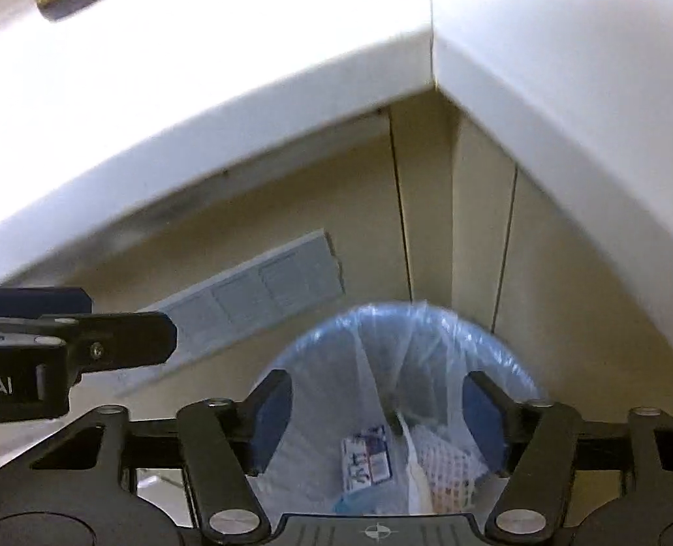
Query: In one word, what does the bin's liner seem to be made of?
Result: Plastic
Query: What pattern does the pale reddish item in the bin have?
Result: It has a mesh-like grid pattern.
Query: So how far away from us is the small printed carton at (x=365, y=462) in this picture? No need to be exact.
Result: 448 mm
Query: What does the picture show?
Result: A robot gripper is held above a lined trash bin with some litter in it, tucked below white countertops that meet at a corner.
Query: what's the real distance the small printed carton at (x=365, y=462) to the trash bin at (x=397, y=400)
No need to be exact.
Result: 70 mm
